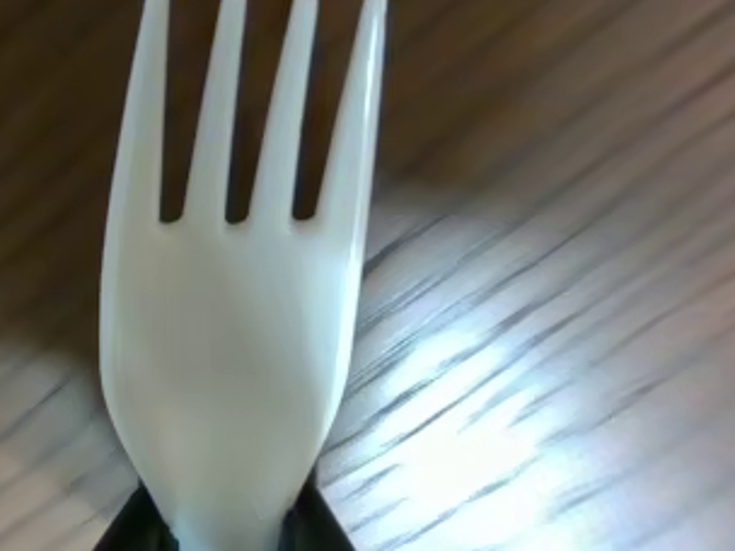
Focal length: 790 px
quick check: point (310, 192) or point (687, 523) closer to cam?
Point (310, 192).
what is distance of point (141, 310) to the camera
(Unit: mm)
Approx. 75 mm.
Say the depth of point (80, 329). (Unit: mm)
Approx. 80 mm.
In this picture, how far from the camera is point (110, 426), in mm?
Approx. 86 mm.
